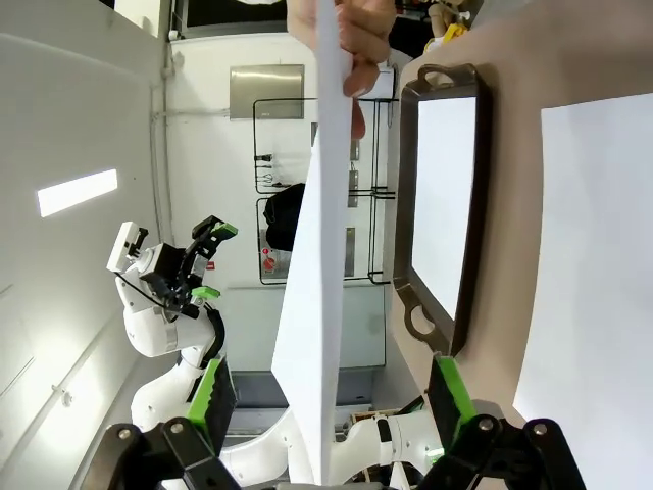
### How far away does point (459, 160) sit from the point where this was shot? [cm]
Around 44.7 centimetres.

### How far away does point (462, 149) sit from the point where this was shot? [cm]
Around 43.4 centimetres.

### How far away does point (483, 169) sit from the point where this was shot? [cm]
Around 37.6 centimetres.

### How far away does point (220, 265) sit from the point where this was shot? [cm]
Around 460.0 centimetres.

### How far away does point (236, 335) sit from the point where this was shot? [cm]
Around 488.1 centimetres.

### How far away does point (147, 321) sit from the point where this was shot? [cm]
Around 57.8 centimetres.

